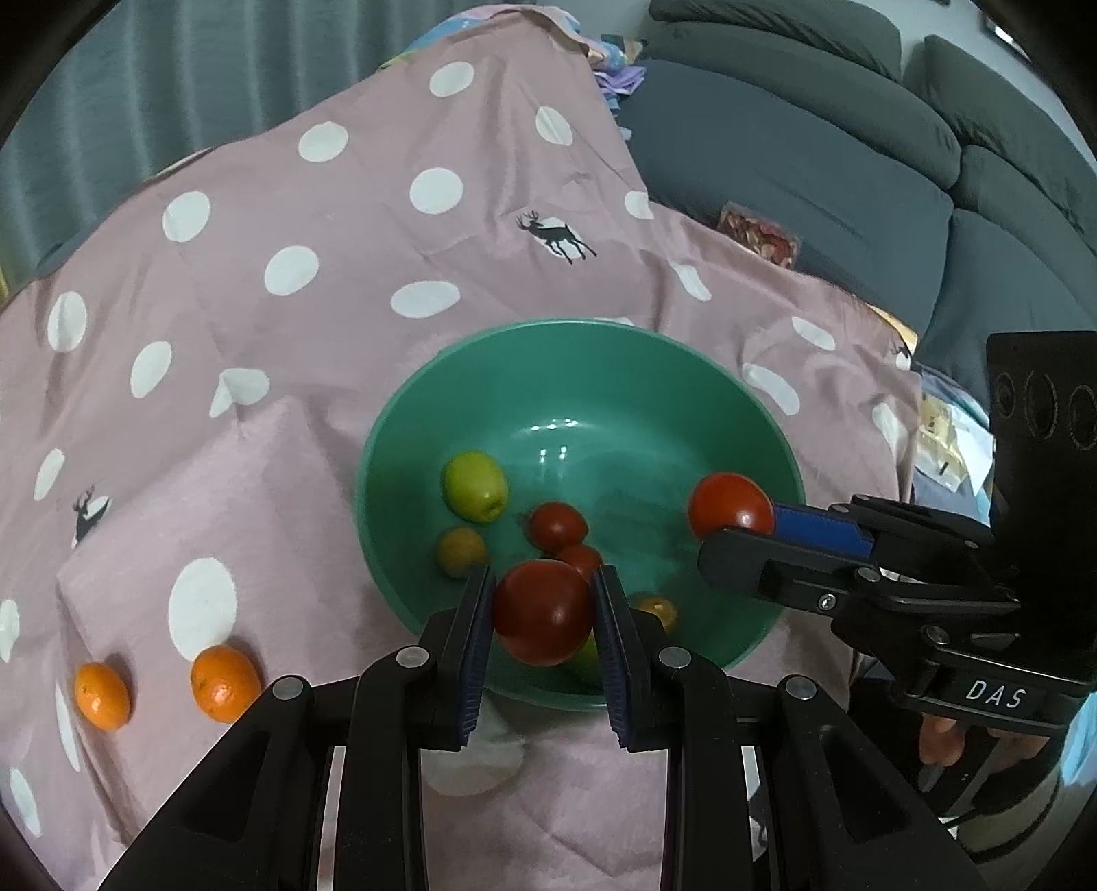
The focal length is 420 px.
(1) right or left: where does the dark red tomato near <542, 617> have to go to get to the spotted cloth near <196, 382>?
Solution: left
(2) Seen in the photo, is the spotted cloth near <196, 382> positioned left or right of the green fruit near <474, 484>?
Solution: left
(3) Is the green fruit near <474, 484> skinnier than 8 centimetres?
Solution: yes
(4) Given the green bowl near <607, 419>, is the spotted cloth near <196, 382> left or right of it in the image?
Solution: left
